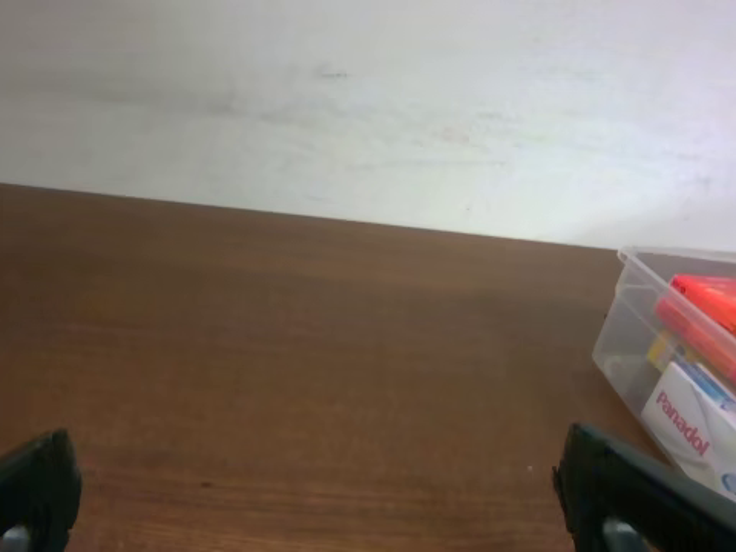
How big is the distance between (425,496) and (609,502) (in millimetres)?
229

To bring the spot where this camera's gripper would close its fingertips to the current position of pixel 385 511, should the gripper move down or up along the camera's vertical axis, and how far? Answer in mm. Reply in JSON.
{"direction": "down", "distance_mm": 98}

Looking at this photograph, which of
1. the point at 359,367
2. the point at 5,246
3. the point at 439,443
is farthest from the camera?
the point at 5,246

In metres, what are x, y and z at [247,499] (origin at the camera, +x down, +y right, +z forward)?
(0.125, -0.068, 0.273)

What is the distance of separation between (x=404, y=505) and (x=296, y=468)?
66 millimetres

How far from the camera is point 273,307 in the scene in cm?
44.4

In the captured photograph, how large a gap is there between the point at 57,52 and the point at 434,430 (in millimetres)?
571

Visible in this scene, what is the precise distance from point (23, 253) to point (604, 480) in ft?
1.777

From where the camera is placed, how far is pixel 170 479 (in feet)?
0.903

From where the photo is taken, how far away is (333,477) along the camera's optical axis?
29.5 centimetres

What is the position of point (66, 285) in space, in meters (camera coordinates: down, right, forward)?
(0.009, -0.274, 0.428)

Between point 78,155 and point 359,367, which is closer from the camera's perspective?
point 359,367

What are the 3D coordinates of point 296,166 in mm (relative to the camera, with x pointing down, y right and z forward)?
(-134, -89, 606)

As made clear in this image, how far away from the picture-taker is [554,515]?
0.293m

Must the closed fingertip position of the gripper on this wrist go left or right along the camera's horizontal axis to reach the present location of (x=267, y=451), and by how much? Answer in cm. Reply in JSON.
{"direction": "left", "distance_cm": 5.3}

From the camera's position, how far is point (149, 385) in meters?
0.336

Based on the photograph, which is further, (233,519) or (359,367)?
(359,367)

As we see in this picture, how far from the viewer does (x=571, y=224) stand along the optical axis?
0.654 metres

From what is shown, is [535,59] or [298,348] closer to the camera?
[298,348]

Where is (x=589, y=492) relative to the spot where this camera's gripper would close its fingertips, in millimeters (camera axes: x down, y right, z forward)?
(3, 47, -6)

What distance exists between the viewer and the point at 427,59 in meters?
0.555

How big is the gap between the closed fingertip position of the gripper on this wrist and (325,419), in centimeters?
24.9

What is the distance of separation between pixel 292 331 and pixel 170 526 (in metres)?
0.189

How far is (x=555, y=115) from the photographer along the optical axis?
58.9 centimetres

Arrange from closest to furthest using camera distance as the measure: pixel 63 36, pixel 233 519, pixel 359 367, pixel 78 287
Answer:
pixel 233 519 < pixel 359 367 < pixel 78 287 < pixel 63 36

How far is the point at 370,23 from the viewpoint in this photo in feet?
1.758

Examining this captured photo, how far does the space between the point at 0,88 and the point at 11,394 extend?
435mm
